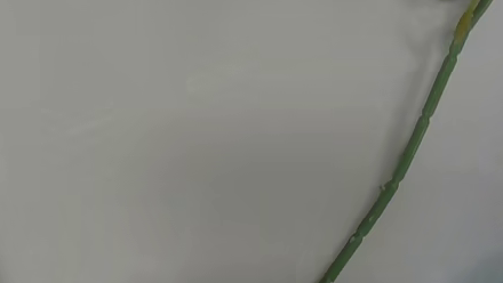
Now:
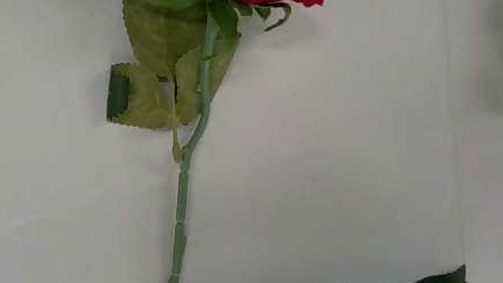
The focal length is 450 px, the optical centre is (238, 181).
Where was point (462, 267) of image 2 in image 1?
out of view
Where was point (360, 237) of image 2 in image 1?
out of view
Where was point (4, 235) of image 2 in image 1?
[230, 88]
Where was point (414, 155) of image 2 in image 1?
out of view
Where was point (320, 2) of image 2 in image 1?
out of view
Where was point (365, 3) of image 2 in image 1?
out of view
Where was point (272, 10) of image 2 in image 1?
out of view
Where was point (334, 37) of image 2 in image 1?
out of view
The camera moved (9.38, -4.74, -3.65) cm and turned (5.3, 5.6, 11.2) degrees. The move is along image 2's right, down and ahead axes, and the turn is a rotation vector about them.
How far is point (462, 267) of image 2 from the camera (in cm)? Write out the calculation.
In image 1: out of view, so can't triangulate
Depth ≈ 34.2 cm
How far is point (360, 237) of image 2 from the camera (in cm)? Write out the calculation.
In image 1: out of view, so can't triangulate
Depth ≈ 30.5 cm
